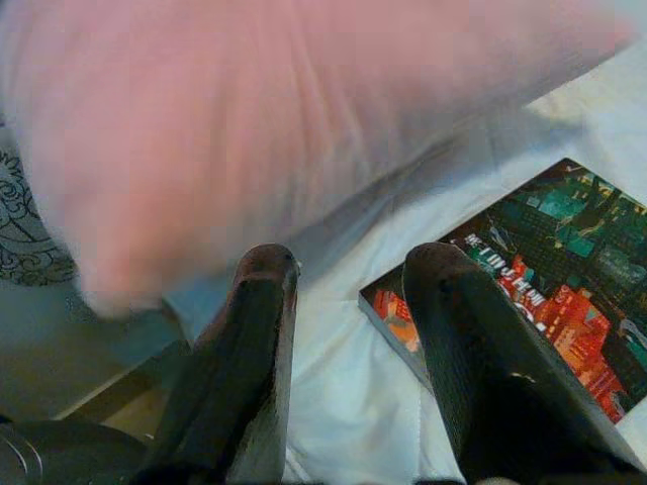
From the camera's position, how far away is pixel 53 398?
34.09 inches

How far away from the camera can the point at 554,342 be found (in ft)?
0.786

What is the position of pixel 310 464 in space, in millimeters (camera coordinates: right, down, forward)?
(-8, 147, 268)

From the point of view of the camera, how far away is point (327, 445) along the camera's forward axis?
0.859 feet

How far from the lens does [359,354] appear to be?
0.888 ft

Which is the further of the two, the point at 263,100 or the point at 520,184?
the point at 520,184

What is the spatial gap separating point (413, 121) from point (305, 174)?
0.082 m

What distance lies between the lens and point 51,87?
195mm

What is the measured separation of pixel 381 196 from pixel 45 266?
29.5 centimetres

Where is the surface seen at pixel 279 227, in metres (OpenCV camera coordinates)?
(-0.024, -0.006, 0.231)

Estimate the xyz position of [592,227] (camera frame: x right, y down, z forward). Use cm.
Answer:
(18.5, -0.8, 28.1)

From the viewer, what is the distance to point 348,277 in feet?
0.971

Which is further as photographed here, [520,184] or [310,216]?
[520,184]

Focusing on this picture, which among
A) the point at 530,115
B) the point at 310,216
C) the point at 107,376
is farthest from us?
the point at 107,376

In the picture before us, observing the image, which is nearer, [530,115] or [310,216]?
[310,216]

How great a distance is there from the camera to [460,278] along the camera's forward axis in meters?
0.079

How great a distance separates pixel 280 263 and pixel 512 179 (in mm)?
287

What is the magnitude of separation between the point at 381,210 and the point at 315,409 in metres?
0.154

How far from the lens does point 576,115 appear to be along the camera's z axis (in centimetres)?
37.4

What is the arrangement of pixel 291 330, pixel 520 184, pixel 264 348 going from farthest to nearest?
pixel 520 184 > pixel 291 330 > pixel 264 348

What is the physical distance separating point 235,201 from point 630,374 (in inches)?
9.19

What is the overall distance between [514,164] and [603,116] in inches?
4.41

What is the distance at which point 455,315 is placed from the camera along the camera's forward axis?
0.072 m
